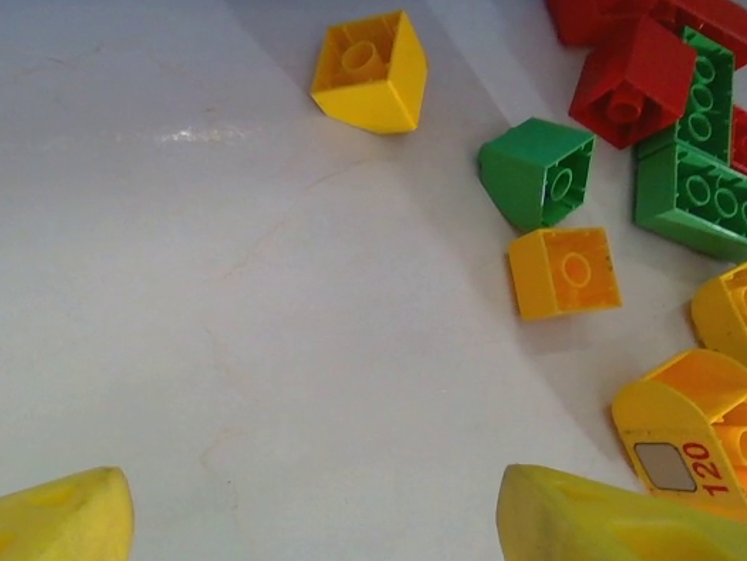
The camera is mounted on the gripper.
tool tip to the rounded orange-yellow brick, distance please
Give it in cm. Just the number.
16.0
